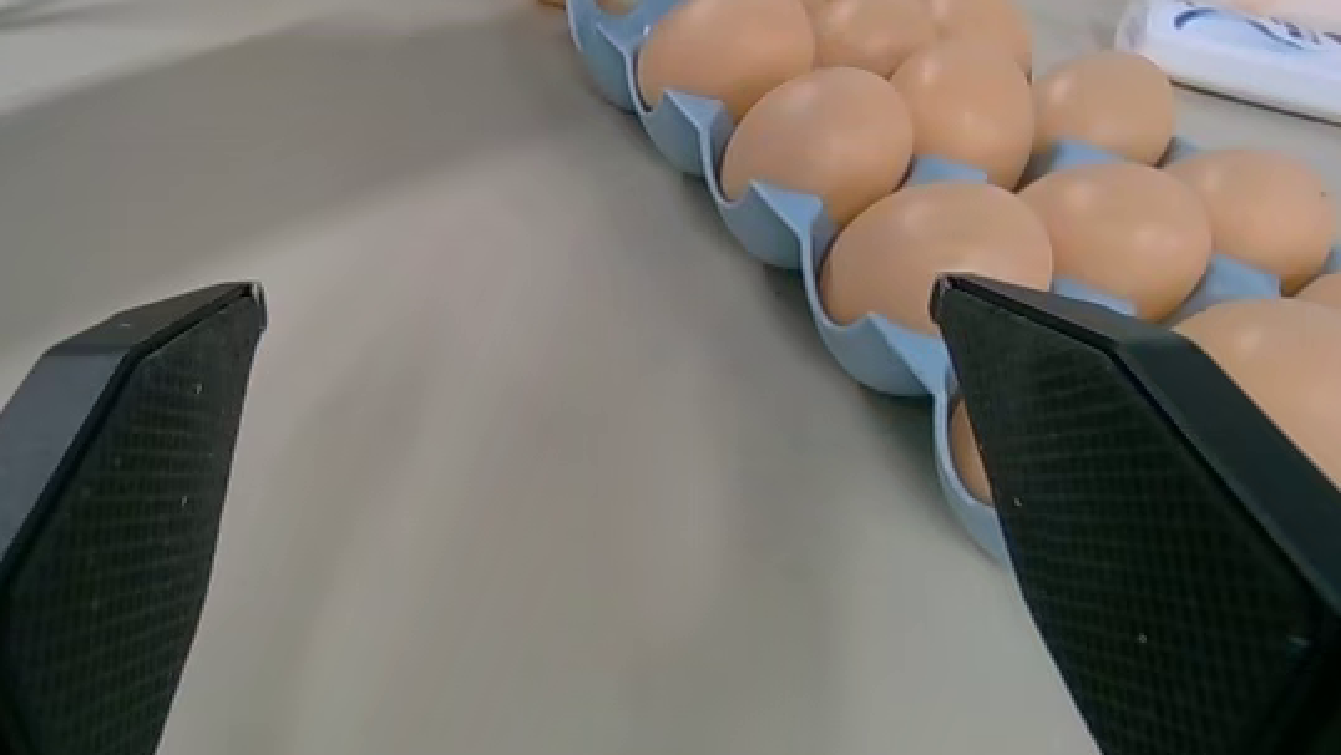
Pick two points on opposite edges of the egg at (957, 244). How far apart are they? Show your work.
Physical span ≈ 4.6 cm
Edges: (824, 299), (1032, 214)
Span in pixels = √((1032 − 824)² + (299 − 214)²) = 225 px
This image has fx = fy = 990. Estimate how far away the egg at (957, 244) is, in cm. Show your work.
Depth = focal length × physical span / span in pixels = 990 × 4.6 / 225 = 20.2 cm
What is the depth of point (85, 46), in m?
0.32
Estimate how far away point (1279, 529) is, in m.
0.06
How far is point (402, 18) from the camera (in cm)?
36.8
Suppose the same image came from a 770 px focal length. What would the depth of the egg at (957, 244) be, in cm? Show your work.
Depth = focal length × physical span / span in pixels = 770 × 4.6 / 225 = 15.7 cm
